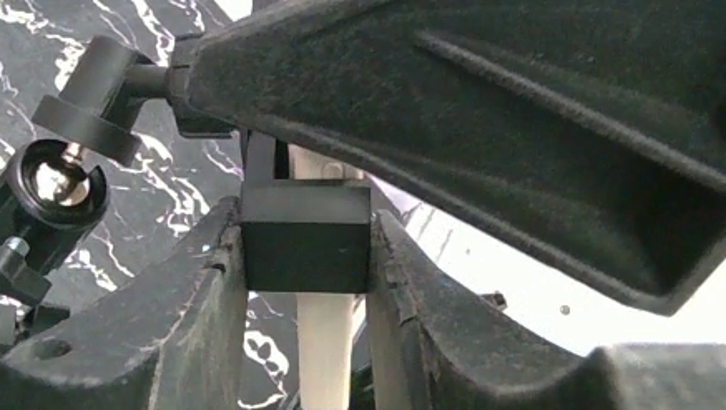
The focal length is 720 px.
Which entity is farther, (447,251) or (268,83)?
(447,251)

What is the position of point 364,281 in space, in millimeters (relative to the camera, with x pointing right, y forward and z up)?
(0, 132, -13)

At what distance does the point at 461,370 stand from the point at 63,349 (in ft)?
0.13

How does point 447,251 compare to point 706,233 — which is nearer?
point 706,233

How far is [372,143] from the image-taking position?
11.0cm

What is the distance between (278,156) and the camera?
0.14 metres

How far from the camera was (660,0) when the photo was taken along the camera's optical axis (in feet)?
0.30

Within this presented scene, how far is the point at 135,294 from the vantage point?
3.73 inches

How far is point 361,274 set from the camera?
132mm

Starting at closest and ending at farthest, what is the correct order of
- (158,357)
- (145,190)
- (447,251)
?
1. (158,357)
2. (145,190)
3. (447,251)

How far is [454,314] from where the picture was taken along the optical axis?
9.1cm

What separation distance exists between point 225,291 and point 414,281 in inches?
1.06

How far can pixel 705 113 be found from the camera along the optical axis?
102 millimetres

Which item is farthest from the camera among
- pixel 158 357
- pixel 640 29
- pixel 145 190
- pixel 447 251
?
pixel 447 251

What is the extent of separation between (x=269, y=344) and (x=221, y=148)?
0.17m

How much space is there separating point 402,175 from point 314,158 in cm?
2.5

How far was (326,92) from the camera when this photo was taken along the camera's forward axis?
10.5 centimetres

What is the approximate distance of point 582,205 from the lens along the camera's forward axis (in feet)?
0.37

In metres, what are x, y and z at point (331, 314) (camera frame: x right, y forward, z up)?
(-0.007, 0.148, -0.022)

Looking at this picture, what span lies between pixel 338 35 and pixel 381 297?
0.04 m

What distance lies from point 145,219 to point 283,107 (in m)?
0.41

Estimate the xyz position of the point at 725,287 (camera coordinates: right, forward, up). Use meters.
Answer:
(0.321, 0.667, -0.072)

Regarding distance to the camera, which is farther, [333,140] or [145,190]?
[145,190]
